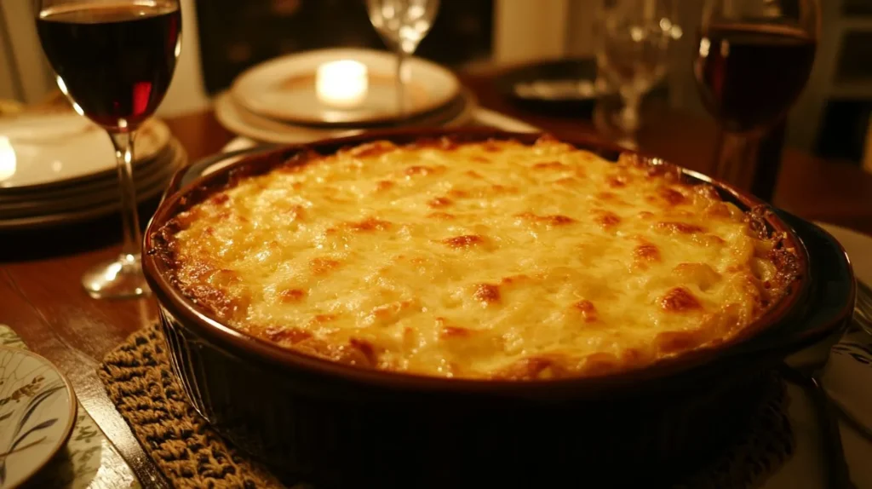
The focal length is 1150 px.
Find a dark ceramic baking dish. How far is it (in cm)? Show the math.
Pixel: (483, 412)
Edge pixels: (180, 381), (834, 334)
Size in pixels = √((834 − 180)² + (381 − 334)²) = 656 px
Actual size ≈ 29.8 cm
Distance from the camera = focal length × actual size ÷ size in pixels = 1150 × 29.8 ÷ 656 = 52.2 cm
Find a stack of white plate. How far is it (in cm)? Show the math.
Pixel: (312, 117)
Edge pixels: (215, 104), (471, 93)
Size in pixels = √((471 − 215)² + (104 − 93)²) = 256 px
Actual size ≈ 22.8 cm
Distance from the camera = focal length × actual size ÷ size in pixels = 1150 × 22.8 ÷ 256 = 102.4 cm
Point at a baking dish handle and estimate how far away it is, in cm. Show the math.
Pixel: (818, 302)
Edge pixels: (800, 363), (828, 233)
Size in pixels = √((828 − 800)² + (363 − 233)²) = 133 px
Actual size ≈ 6.4 cm
Distance from the camera = focal length × actual size ÷ size in pixels = 1150 × 6.4 ÷ 133 = 55.3 cm
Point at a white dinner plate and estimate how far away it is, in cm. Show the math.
Pixel: (306, 135)
Edge pixels: (223, 124), (472, 117)
Size in pixels = √((472 − 223)² + (124 − 117)²) = 249 px
Actual size ≈ 21.0 cm
Distance from the camera = focal length × actual size ÷ size in pixels = 1150 × 21.0 ÷ 249 = 97.0 cm
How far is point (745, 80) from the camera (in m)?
0.804
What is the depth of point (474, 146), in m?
0.799
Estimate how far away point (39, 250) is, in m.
0.789
